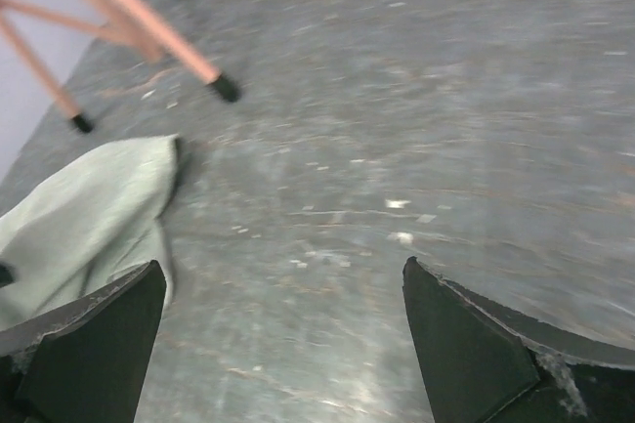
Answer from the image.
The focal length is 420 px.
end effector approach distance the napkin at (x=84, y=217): 14.8 centimetres
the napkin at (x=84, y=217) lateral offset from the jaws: left: 17.0 centimetres
